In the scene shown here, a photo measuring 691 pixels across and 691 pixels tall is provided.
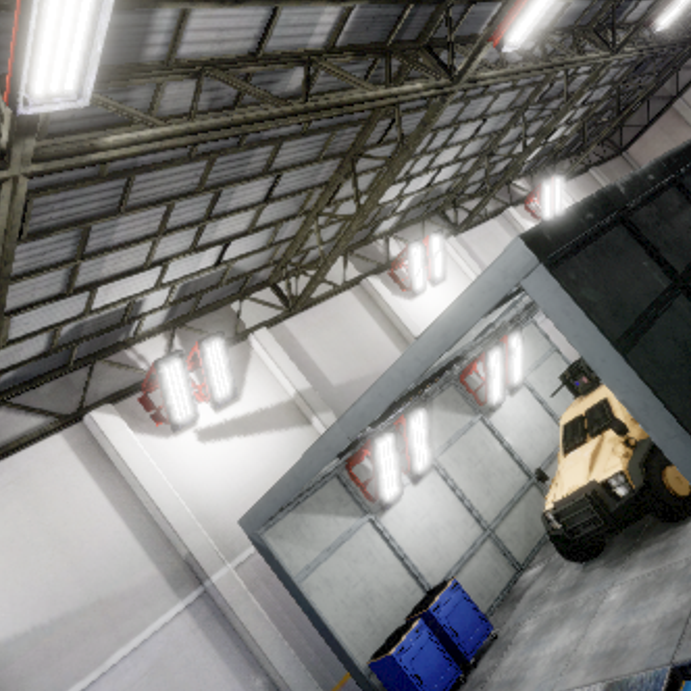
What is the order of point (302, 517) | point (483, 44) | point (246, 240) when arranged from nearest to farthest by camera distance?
1. point (483, 44)
2. point (302, 517)
3. point (246, 240)

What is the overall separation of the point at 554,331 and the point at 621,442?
39.4ft

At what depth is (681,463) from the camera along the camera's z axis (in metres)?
5.72

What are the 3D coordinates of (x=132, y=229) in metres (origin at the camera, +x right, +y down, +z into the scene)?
(-3.36, -1.91, 11.31)

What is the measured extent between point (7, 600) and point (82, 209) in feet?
21.1

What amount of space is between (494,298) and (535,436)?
33.5 ft

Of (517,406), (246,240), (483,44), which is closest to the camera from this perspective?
(483,44)

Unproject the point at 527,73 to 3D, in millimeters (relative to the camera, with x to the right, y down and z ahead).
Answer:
(3818, -5678, 13174)

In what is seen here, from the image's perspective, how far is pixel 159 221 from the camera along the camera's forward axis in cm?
1160

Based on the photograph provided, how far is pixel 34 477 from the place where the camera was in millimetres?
12841

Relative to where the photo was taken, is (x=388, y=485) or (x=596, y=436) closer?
(x=596, y=436)

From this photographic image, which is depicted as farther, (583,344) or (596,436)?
(596,436)

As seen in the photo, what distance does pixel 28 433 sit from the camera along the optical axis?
1323 cm

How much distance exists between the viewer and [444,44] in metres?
12.1

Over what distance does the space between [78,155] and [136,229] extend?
173 inches

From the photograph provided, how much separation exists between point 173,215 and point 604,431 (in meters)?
8.14

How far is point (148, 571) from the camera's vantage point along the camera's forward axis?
12807 mm

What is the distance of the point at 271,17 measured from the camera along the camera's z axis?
8.81m

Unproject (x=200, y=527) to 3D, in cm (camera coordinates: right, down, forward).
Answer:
(-263, 340, 1337)

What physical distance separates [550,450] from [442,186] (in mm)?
9096

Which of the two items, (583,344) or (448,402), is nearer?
(583,344)

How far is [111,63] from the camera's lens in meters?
7.91

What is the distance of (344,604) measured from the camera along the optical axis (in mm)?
11734
